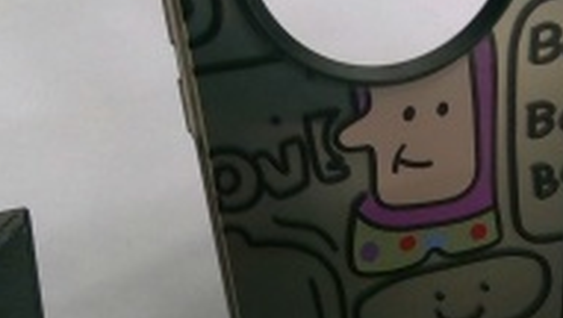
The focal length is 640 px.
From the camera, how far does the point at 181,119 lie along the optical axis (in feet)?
0.788

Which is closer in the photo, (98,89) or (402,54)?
(98,89)

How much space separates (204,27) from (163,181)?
0.365ft

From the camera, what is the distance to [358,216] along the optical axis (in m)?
0.133

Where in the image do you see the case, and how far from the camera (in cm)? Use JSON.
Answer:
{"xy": [393, 281], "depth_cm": 14.0}

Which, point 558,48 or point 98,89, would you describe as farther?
point 98,89

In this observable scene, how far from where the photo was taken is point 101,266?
19.3 centimetres

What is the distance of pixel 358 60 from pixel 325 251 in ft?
0.618

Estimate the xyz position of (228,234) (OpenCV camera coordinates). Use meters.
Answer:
(-0.011, 0.016, 0.131)

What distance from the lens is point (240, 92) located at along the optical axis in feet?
0.401

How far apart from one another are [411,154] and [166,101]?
0.434 ft

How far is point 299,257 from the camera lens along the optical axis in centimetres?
13.5

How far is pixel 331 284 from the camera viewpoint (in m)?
0.138

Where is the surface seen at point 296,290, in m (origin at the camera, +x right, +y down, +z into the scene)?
(0.003, 0.029, 0.137)

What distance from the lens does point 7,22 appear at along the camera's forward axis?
227 millimetres

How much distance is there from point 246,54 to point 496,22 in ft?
0.157

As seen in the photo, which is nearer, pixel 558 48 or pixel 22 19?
pixel 558 48

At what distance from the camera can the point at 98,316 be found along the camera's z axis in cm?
18.4
